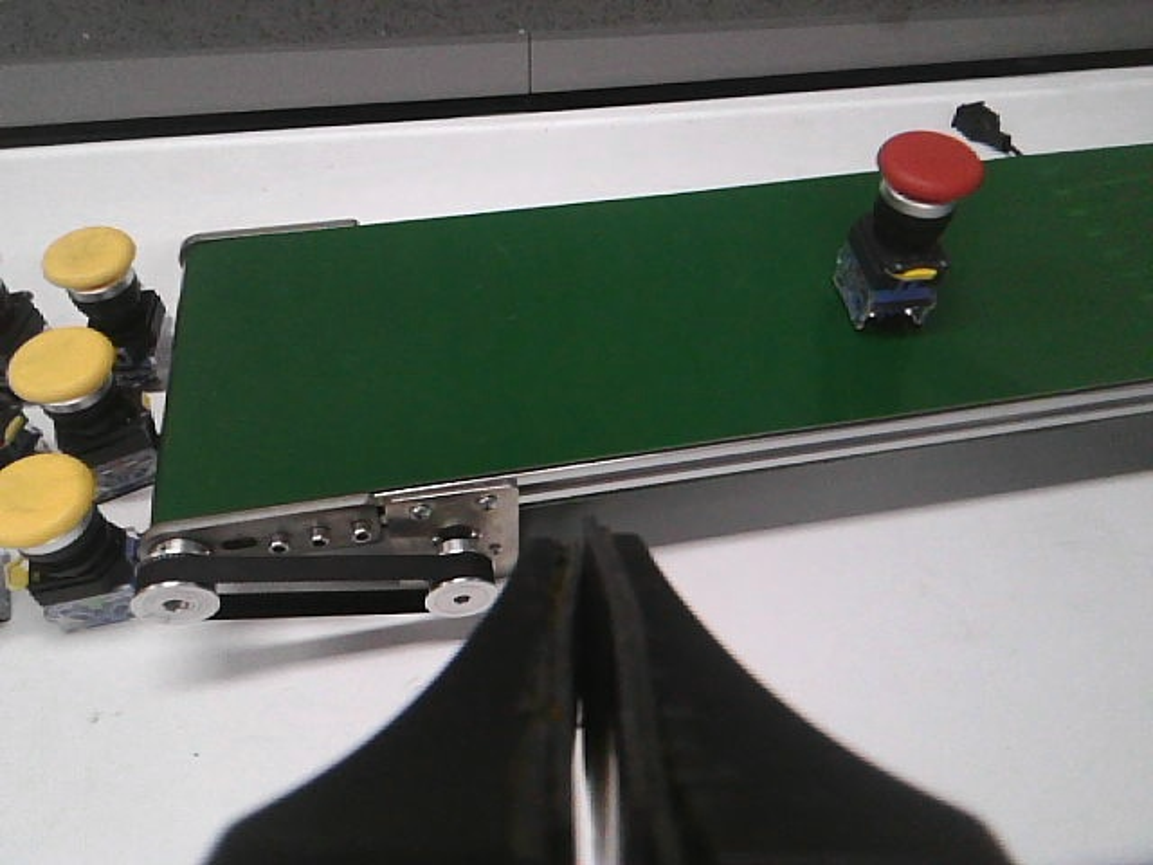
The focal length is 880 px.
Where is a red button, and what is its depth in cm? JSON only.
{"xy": [926, 166], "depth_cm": 32.1}
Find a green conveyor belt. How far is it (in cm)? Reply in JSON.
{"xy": [366, 359], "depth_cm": 36.0}
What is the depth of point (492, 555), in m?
0.35
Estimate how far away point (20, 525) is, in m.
0.30
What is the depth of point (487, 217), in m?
0.42
